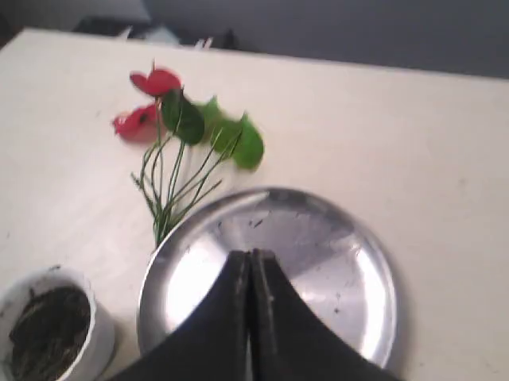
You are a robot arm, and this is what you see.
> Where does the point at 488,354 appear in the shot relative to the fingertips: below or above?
The point at 488,354 appears below the fingertips in the shot.
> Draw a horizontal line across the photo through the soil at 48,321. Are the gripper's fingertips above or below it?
In the photo, the gripper's fingertips are above the soil at 48,321.
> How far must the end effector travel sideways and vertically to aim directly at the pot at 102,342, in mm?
Needs 139 mm left and 207 mm down to point at the pot at 102,342.
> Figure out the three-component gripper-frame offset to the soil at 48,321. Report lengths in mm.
Roughly 195 mm left, 195 mm down and 208 mm forward.
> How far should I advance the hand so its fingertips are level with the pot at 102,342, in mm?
Looks like 193 mm.
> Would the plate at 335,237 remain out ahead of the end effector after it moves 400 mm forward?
No.
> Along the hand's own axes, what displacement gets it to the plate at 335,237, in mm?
Using the gripper's own axes, the move from the fingertips to the plate at 335,237 is 92 mm right, 143 mm down and 273 mm forward.
